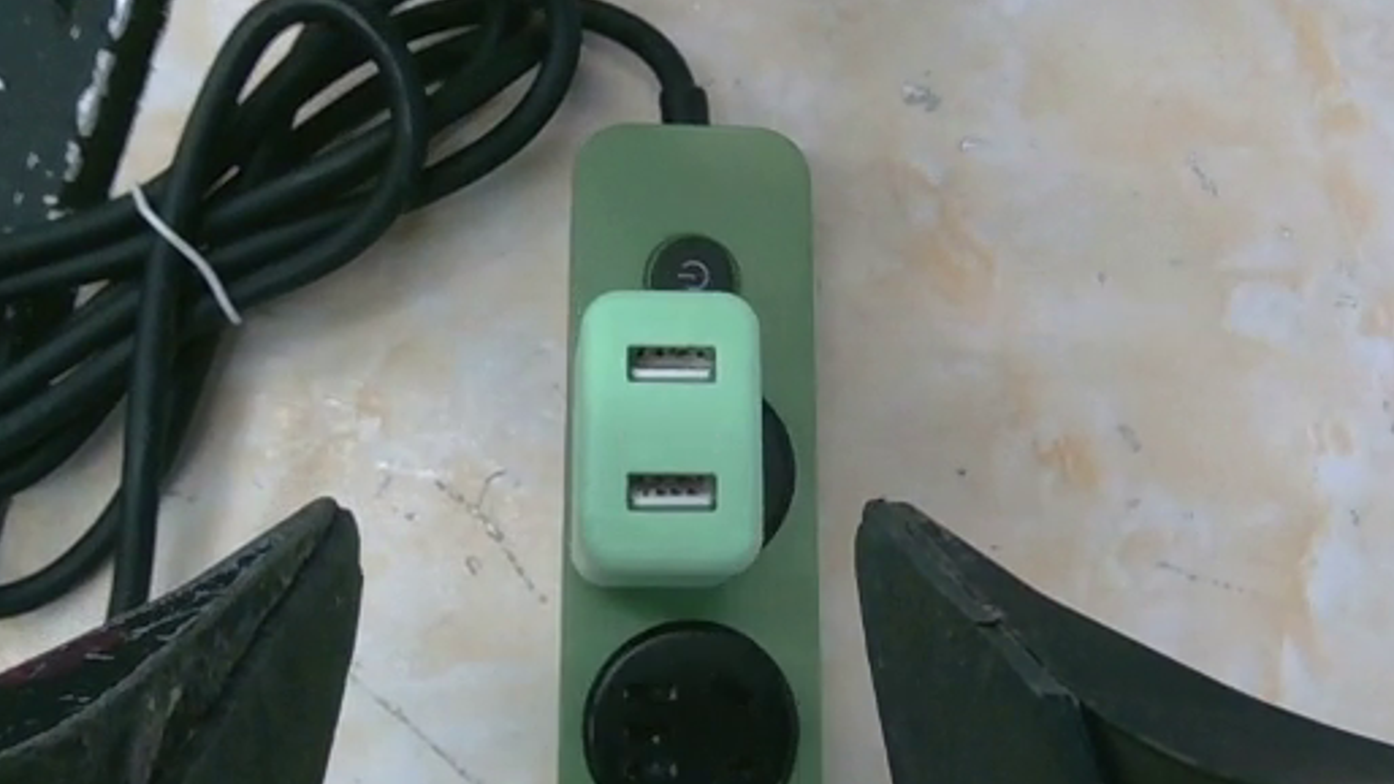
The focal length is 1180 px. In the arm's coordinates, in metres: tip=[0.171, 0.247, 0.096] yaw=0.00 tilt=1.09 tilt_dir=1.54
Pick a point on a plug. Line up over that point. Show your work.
Plug: at (665, 413)
Where the gripper would land: (611, 533)
Error right in the image ≈ 0.007 m
Error up in the image ≈ 0.016 m
Image right, in the arm's axes = (cos(yaw), sin(yaw)) = (cos(0.00), sin(0.00)) = (1.000, 0.000)
Image up, in the arm's axes = (-sin(yaw), cos(yaw)) = (0.000, 1.000)
Move = error right × image right + error up × image up = 0.007 × (1.000, 0.000) + 0.016 × (0.000, 1.000) = (0.007, 0.016) m
Goal = tip + move = (0.171, 0.247) + (0.007, 0.016) = (0.178, 0.263) m
Distance to move = √(0.007² + 0.016²) = 0.017 m
Already lined up (within 0.02 m)? 0.017 < 0.02, so yes
